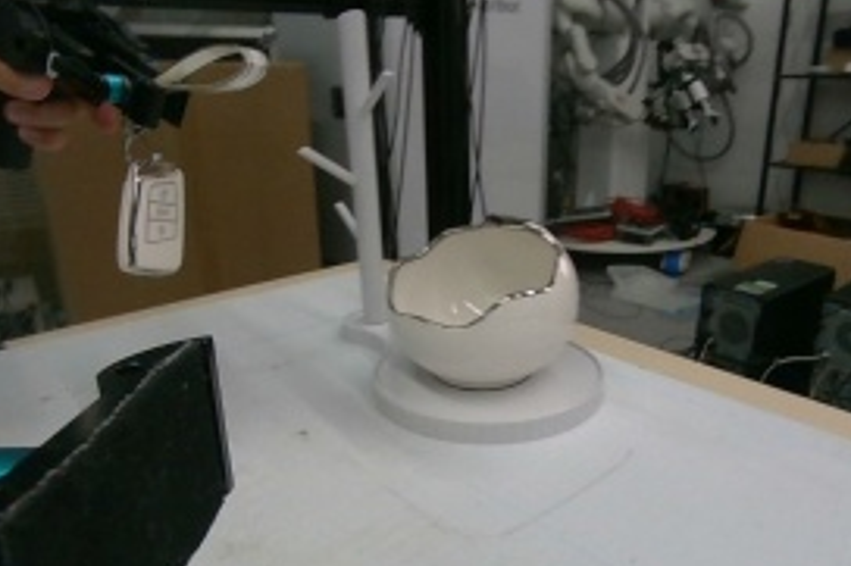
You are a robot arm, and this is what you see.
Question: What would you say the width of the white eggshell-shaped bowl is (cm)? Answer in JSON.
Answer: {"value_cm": 12.9}

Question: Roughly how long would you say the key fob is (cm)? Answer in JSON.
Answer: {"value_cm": 6.6}

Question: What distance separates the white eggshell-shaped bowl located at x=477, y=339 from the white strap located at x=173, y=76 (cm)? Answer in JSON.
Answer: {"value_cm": 22.9}

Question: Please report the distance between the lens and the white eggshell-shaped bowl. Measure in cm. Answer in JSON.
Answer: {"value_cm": 42.5}

